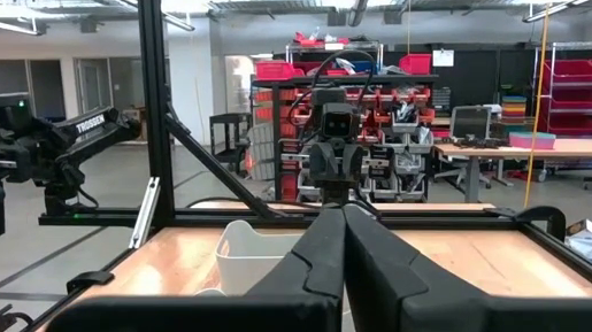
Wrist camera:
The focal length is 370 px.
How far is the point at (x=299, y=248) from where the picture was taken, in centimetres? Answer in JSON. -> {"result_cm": 7.6}
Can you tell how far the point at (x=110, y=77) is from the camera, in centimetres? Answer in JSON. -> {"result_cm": 507.3}
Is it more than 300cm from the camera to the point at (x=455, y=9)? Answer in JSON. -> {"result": true}
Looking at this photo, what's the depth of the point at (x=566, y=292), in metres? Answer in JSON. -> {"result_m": 0.497}
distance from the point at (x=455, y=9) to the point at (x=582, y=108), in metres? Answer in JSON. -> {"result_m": 1.914}
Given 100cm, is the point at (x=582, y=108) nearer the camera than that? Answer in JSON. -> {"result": false}
